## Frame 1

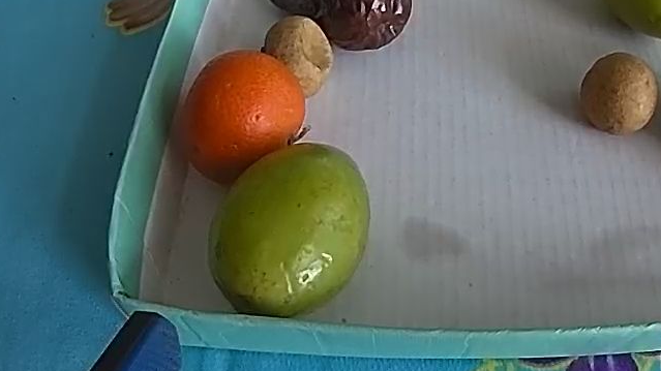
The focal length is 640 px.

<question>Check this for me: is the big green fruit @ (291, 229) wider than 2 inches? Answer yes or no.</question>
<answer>no</answer>
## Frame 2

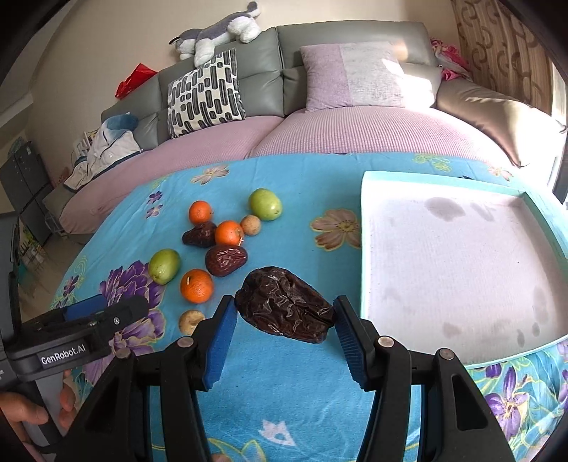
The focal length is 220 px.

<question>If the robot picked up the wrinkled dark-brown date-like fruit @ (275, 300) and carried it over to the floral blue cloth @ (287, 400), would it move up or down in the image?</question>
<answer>down</answer>
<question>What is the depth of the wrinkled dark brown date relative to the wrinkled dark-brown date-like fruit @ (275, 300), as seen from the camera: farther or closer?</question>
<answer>farther</answer>
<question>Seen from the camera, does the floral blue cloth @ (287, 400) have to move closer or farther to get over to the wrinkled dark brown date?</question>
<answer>farther</answer>
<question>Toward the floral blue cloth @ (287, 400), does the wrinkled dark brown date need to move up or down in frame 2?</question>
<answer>down</answer>
